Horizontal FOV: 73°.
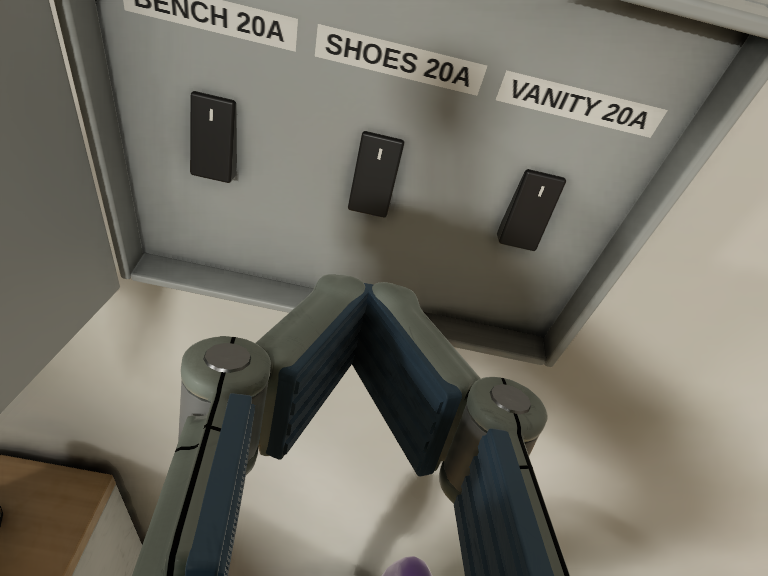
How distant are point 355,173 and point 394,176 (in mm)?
19

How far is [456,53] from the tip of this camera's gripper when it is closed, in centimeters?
13.9

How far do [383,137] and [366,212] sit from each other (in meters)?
0.038

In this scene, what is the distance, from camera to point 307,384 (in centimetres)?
10.0

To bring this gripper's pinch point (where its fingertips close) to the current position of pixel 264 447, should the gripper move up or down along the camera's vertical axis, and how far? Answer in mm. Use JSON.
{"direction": "down", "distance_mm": 19}

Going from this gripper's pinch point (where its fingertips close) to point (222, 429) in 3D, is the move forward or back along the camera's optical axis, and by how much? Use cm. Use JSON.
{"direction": "back", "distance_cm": 5.0}

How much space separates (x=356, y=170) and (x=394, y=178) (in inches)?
0.72

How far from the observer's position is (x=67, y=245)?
23.6 cm

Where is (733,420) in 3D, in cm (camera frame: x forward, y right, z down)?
(43.5, 29.3, 11.1)

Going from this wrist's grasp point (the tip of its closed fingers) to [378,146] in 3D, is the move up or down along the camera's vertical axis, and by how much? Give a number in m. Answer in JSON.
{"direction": "up", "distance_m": 0.077}

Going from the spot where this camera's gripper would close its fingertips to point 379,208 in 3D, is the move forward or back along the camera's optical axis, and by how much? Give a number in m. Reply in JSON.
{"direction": "forward", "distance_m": 0.128}

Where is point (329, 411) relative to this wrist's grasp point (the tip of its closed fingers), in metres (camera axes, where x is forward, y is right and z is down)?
(0.365, -0.046, 0.105)

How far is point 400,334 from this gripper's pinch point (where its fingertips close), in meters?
0.018

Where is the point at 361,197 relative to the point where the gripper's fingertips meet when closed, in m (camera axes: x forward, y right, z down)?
(0.126, -0.005, -0.056)

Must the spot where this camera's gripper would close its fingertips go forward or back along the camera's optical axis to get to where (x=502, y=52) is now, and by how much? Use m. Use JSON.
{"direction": "forward", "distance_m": 0.080}

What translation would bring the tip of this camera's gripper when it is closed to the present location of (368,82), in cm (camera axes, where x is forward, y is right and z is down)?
(9.4, -0.1, -9.9)

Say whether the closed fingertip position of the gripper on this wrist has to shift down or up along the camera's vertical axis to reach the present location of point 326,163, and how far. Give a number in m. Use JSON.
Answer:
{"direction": "up", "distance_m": 0.072}

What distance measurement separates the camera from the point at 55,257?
231 millimetres

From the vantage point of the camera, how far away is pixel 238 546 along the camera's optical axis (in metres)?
0.804

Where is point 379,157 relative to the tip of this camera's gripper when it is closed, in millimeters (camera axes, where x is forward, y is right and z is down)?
(114, 4, -72)
